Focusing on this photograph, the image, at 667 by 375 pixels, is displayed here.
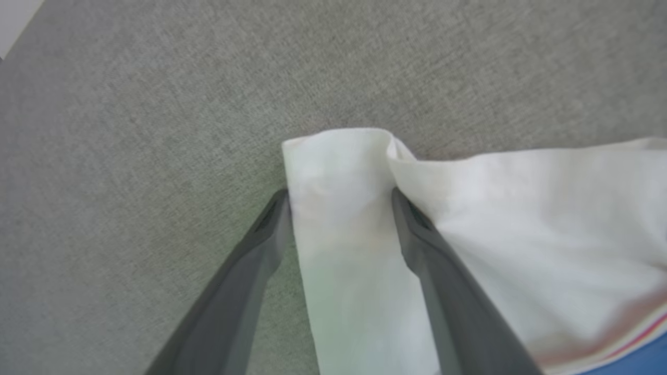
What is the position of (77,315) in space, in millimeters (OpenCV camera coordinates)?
(-128, 70, 120)

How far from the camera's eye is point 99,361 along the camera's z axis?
125 millimetres

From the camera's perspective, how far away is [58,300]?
4.69 inches

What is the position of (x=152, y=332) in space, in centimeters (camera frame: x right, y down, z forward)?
(-8.8, 7.5, 12.0)

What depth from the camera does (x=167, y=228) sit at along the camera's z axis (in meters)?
0.110

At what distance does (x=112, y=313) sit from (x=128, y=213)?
55 millimetres

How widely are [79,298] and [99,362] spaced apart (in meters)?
0.039

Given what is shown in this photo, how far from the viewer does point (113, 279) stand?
0.382ft

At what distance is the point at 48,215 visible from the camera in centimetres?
11.2

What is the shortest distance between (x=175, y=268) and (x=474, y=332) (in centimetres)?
11.8

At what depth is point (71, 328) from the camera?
122 millimetres

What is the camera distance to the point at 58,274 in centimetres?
11.7

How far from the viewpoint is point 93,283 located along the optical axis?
11.7 cm

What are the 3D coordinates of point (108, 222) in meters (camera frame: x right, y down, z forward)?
(-0.101, 0.020, 0.111)

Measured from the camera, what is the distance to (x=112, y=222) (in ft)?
0.364
